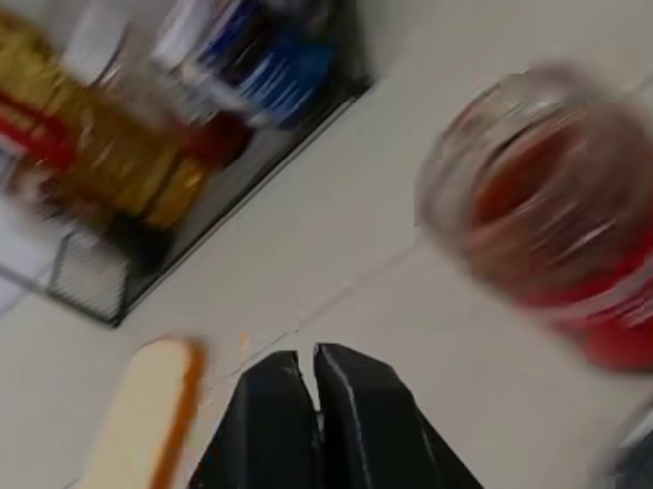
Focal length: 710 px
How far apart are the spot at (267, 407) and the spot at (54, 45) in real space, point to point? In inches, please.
21.1
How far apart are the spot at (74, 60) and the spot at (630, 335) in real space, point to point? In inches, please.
17.2
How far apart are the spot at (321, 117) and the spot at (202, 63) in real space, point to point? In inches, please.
3.4
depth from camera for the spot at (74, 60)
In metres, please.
0.511
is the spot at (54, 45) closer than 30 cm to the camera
no
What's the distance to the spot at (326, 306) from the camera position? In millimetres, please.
368
